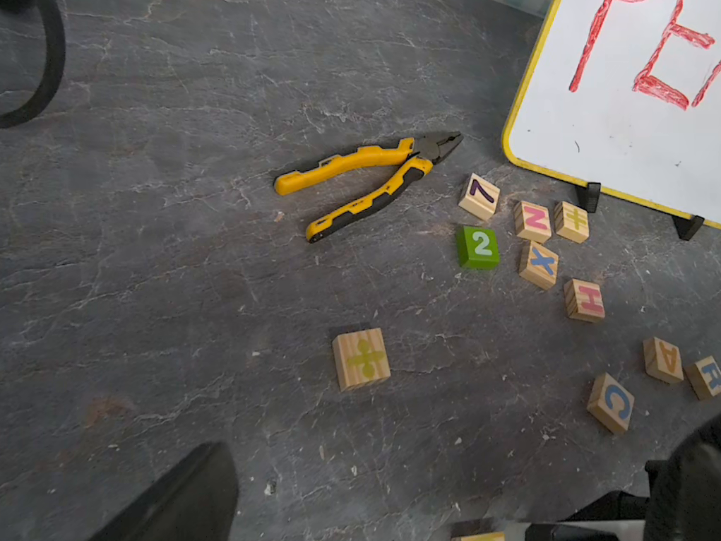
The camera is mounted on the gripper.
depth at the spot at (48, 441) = 0.265 meters
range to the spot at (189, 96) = 0.363 meters
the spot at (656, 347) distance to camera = 0.389 meters
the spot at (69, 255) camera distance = 0.299 meters
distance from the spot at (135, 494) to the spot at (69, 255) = 0.125 meters
